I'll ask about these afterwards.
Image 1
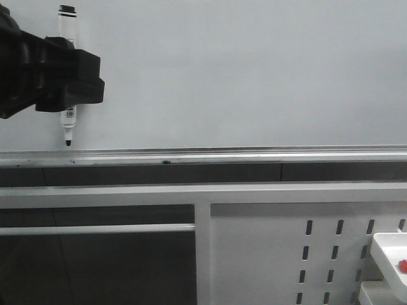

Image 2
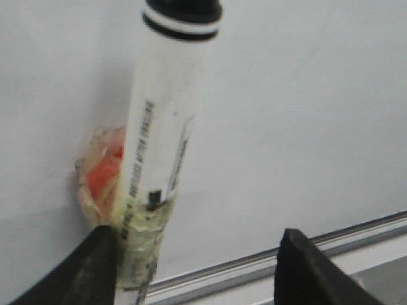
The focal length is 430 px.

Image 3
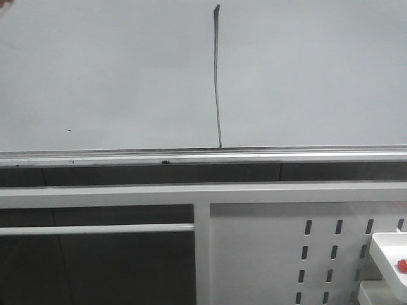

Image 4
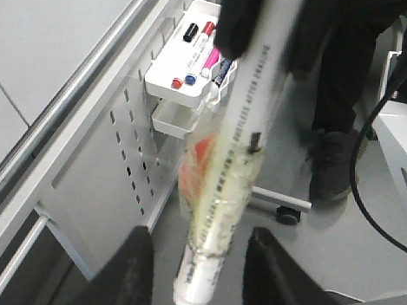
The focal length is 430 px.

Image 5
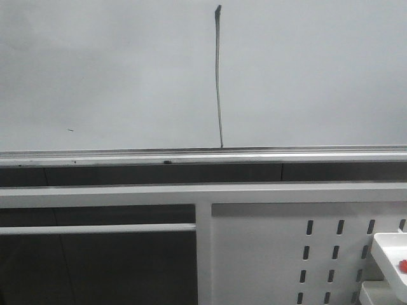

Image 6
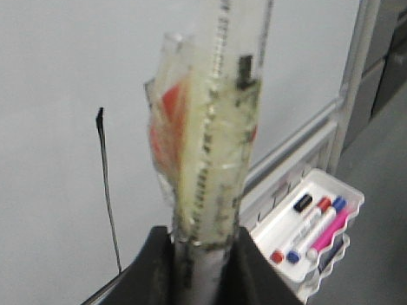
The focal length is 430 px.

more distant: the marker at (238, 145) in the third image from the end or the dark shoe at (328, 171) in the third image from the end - The dark shoe
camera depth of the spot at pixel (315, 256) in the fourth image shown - 1.167m
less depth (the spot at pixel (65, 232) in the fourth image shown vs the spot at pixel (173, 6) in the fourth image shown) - The spot at pixel (65, 232) in the fourth image shown
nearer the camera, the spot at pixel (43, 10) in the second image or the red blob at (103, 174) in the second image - The spot at pixel (43, 10) in the second image
